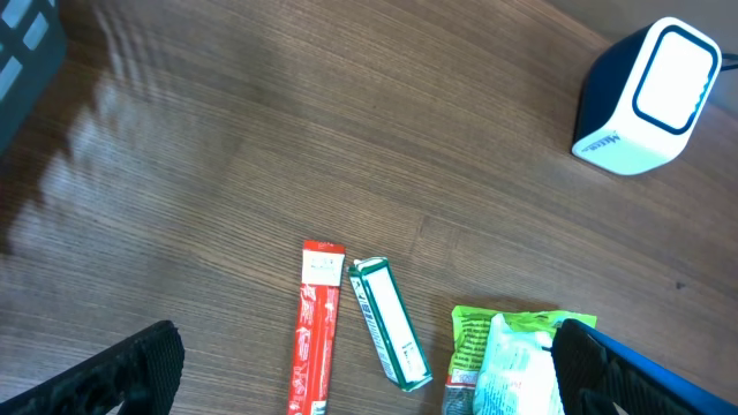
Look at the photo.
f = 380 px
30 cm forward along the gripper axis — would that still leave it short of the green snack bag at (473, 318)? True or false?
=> False.
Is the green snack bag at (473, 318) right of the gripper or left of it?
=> right
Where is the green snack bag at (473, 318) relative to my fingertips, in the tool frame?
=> Right by 8.5 cm / down by 14.4 cm / forward by 16.6 cm.
